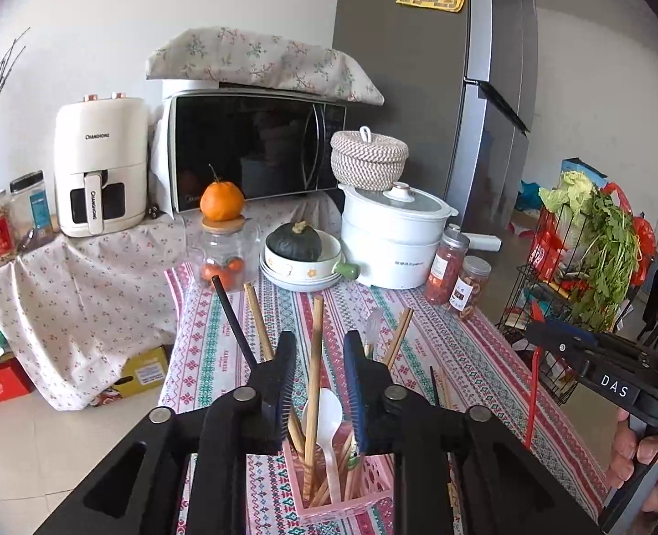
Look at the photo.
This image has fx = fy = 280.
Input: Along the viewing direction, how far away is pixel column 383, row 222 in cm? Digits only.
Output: 50.9
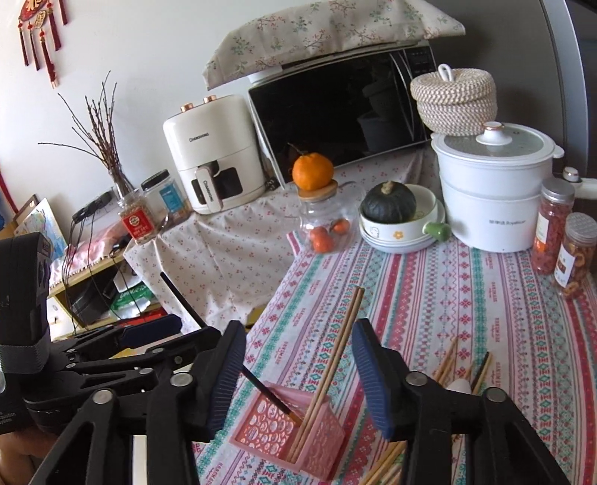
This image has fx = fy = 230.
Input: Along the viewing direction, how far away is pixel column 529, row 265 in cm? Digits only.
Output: 35.2
